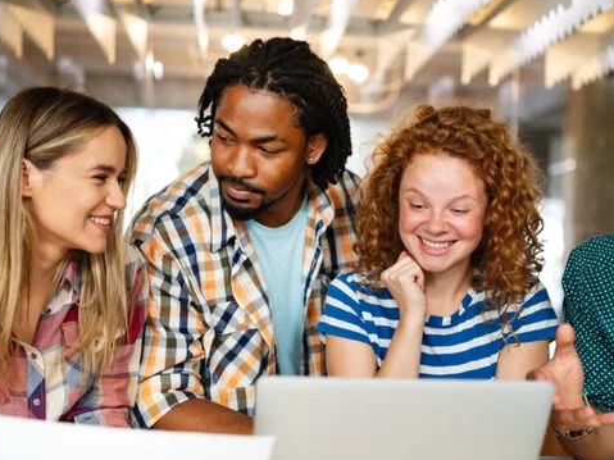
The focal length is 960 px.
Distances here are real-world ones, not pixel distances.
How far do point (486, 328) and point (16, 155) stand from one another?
3.47 feet

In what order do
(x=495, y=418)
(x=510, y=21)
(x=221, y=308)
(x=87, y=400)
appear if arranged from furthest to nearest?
1. (x=510, y=21)
2. (x=221, y=308)
3. (x=87, y=400)
4. (x=495, y=418)

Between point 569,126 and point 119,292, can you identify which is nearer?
point 119,292

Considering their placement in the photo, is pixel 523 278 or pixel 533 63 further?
pixel 533 63

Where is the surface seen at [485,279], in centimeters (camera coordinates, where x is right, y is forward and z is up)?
(40, 213, -11)

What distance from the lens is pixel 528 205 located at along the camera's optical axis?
6.88ft

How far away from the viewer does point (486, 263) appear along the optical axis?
83.8 inches

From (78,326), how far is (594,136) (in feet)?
15.3

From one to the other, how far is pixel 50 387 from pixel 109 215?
36 cm

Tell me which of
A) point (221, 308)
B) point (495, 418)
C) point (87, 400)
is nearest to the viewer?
point (495, 418)

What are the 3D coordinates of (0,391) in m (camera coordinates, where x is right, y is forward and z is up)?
(-0.60, 1.89, -0.31)

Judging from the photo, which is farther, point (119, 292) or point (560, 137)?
point (560, 137)

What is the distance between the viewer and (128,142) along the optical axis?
2121 millimetres

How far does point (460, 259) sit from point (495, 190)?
0.55 ft

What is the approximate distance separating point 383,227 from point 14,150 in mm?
808

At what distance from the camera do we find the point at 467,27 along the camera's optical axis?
18.8ft

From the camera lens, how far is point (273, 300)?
7.97 ft

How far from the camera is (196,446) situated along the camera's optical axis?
121cm

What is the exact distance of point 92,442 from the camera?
1191mm

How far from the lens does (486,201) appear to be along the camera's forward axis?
207cm

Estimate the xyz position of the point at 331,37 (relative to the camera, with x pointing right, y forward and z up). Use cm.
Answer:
(14, 554, 110)

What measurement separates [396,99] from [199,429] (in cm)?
430

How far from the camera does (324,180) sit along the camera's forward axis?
257 cm
